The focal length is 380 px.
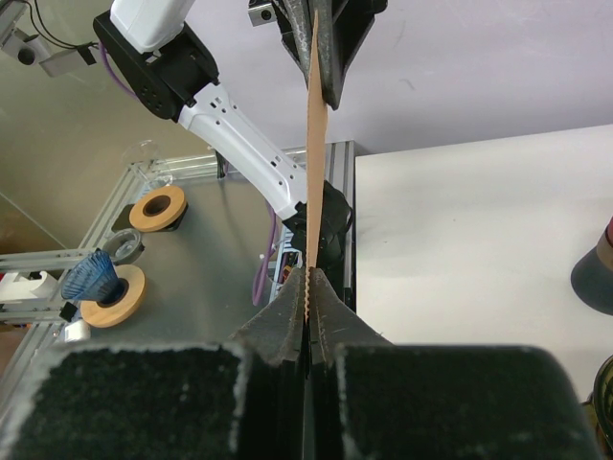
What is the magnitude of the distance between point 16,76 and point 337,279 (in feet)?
3.658

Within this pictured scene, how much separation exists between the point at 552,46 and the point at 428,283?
0.461m

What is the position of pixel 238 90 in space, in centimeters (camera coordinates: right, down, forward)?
(-14.7, -29.1, 76.8)

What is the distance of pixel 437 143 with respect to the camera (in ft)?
2.608

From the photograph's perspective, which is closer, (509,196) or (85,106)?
(509,196)

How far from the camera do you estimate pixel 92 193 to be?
137.0cm

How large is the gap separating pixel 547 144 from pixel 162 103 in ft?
2.151

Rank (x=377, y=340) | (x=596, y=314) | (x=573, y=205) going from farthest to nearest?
(x=573, y=205) > (x=596, y=314) > (x=377, y=340)

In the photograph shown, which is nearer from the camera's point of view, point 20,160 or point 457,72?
point 457,72

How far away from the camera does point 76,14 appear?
803 mm

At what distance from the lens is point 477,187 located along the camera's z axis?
65.4 centimetres

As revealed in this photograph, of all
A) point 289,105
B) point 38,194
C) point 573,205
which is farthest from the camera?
point 38,194

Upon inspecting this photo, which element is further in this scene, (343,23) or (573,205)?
(573,205)

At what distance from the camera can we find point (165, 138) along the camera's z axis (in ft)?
3.366

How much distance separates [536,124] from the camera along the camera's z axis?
0.734 metres

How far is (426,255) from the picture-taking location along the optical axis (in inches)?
23.18

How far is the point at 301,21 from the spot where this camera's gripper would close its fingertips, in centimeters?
10.5

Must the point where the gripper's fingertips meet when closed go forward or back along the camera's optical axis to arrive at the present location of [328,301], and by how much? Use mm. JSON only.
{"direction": "back", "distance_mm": 46}

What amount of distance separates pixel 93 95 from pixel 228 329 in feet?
2.918

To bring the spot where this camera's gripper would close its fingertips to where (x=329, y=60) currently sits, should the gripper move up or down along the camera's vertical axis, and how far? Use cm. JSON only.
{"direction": "up", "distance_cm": 8.9}

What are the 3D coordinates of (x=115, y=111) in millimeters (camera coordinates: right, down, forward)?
(-581, -359, 1104)

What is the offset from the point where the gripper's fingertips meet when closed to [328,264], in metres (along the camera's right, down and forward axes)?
(0.028, 0.034, 0.432)

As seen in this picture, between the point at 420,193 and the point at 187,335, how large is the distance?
466 mm

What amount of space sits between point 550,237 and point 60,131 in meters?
1.354

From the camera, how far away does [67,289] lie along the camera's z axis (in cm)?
61.3

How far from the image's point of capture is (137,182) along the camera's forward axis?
89.5 centimetres

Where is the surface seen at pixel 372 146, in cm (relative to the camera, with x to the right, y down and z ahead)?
(13.5, -18.9, 82.3)
